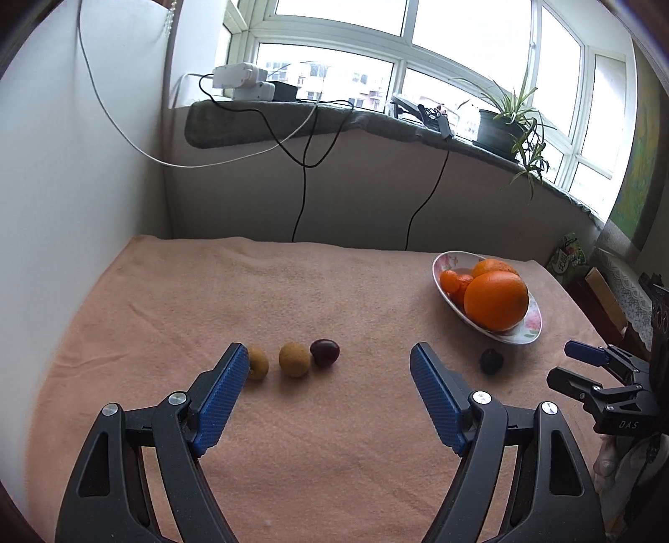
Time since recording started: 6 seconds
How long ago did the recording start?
The recording started 6 seconds ago.
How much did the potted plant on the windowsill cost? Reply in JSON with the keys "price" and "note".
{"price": null, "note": "The photo doesn't show what the plant cost, so I can't tell."}
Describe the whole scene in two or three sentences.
A surface covered with a pinkish-tan cloth holds some small round fruits and a plate of orange fruit, with black gripper jaws in the foreground. Behind it, a curved windowsill holds a plant in a dark pot, a white block and some cables. Bright windows look out toward buildings, and another black gripper is partly visible at the right.
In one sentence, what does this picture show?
Black gripper jaws with blue pads face a surface covered in pinkish cloth, with a few small round fruits and a plate of orange fruit on it.
I wonder if the spot at pixel (356, 98) is further away from the camera than the spot at pixel (449, 364). True or false?
True.
